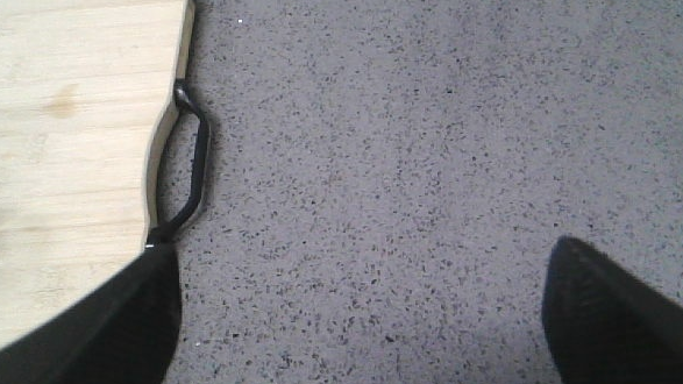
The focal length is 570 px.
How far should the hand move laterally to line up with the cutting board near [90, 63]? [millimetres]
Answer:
169 millimetres left.
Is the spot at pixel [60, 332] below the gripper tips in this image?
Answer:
Yes.
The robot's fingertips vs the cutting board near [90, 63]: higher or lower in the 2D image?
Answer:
Lower.
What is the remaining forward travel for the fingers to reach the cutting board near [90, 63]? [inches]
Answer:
9.8 inches.
